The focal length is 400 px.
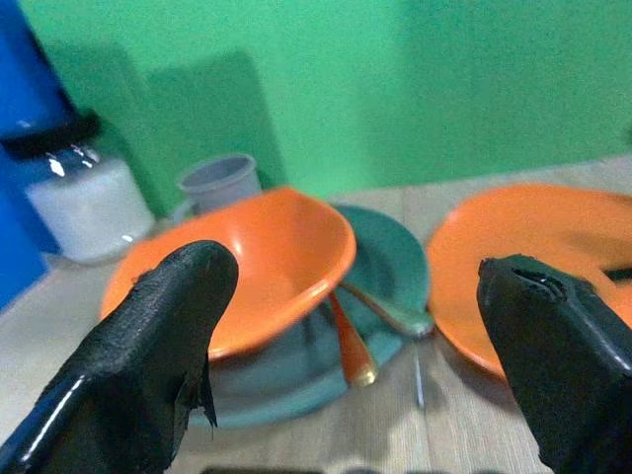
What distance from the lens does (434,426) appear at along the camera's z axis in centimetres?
22.3

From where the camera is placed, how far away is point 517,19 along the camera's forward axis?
37.5 cm

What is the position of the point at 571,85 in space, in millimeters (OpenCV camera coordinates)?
(253, -157, 403)

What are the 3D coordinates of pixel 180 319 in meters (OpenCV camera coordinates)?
(-0.025, 0.014, 0.071)

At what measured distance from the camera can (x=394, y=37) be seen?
1.296ft

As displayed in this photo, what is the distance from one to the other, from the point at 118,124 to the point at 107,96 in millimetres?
34

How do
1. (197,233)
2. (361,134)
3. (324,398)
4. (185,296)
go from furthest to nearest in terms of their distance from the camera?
(361,134)
(197,233)
(324,398)
(185,296)

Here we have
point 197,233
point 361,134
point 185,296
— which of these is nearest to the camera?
point 185,296

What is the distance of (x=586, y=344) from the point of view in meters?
0.066

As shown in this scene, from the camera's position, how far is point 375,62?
1.344ft

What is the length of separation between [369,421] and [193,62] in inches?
15.46

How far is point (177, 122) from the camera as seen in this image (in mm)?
466

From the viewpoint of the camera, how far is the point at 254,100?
444mm

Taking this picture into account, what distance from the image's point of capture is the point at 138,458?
6.4 cm

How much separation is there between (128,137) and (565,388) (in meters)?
0.518

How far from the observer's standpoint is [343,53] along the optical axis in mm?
408

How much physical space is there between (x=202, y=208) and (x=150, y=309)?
0.350 metres

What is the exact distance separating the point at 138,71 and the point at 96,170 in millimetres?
119

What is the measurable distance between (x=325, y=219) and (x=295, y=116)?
17.9cm

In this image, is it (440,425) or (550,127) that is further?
(550,127)

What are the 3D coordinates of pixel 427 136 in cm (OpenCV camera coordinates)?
(11.8, -11.5, 44.7)

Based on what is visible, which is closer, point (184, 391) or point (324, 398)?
point (184, 391)

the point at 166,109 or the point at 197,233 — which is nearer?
the point at 197,233
